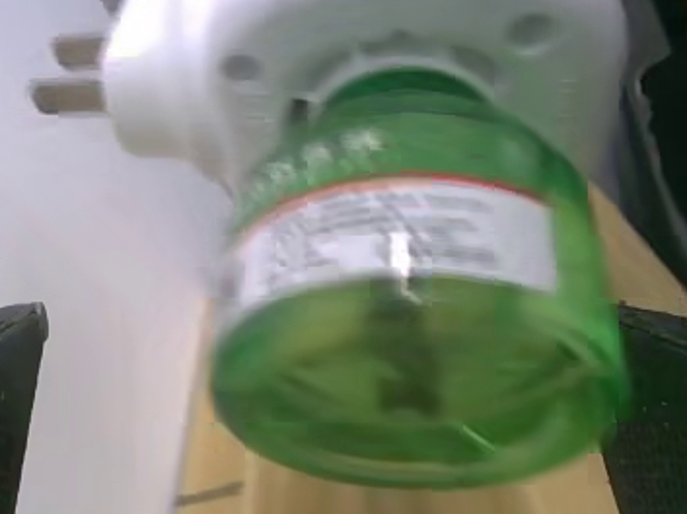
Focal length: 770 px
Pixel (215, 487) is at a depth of 443 mm.
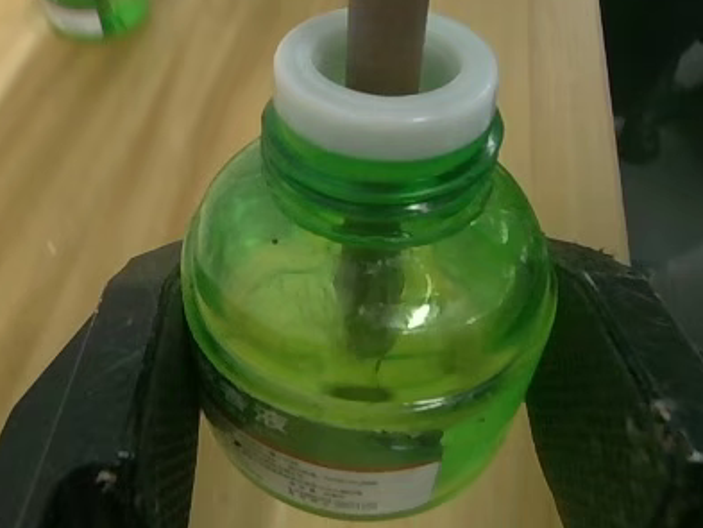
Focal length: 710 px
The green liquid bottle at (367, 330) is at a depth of 68 mm.
